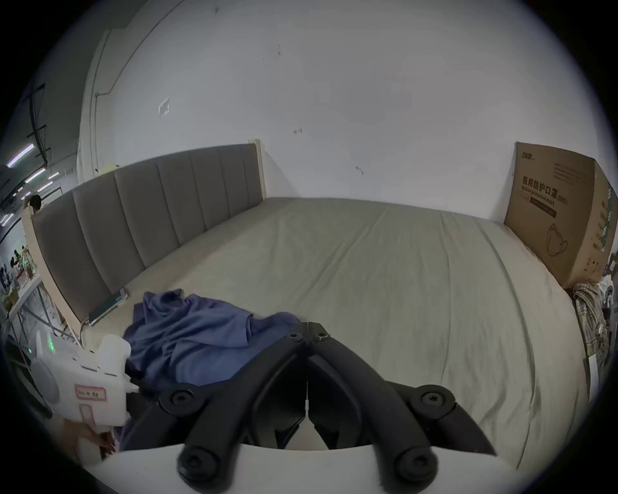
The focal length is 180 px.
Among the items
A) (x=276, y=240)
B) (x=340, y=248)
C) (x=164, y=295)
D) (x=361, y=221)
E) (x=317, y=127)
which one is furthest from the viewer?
(x=317, y=127)

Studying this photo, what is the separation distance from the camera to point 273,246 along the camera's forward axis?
1.766ft

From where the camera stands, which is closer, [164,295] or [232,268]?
[164,295]

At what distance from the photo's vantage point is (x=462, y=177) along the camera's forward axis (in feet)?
2.20

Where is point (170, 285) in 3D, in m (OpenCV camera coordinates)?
(-0.368, 0.101, 0.386)

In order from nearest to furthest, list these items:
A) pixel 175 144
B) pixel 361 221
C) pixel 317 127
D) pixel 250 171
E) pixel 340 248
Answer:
pixel 340 248, pixel 361 221, pixel 317 127, pixel 250 171, pixel 175 144

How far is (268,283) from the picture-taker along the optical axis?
0.39m

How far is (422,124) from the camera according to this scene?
0.64m

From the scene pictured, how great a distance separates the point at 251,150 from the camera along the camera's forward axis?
0.91 meters

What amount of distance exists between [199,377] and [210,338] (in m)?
0.07

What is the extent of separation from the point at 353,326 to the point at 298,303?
0.367 feet

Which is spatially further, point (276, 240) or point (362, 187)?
point (362, 187)

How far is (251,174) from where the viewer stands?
3.117ft

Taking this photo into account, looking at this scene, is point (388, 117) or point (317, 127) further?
point (317, 127)

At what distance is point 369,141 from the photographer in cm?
78.3

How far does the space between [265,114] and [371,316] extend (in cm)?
114.4

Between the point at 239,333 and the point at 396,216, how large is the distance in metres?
0.72

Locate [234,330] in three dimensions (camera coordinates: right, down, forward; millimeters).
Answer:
(-118, 131, 254)

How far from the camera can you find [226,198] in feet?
2.63

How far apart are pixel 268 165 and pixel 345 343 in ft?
3.51

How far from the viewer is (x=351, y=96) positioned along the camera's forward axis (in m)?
0.69

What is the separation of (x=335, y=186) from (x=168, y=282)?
0.89 m

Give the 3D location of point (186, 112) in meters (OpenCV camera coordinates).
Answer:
(-1.030, -1.128, 1.020)
